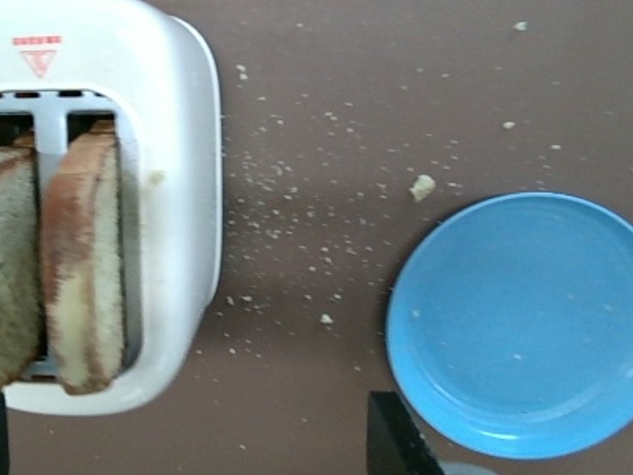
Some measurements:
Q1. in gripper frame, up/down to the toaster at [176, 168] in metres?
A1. Up: 0.053 m.

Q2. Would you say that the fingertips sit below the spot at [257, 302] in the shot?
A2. Yes.

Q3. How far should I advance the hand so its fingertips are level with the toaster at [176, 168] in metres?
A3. 0.142 m.

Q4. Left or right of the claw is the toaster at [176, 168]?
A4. Left.

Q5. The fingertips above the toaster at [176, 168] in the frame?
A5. No.

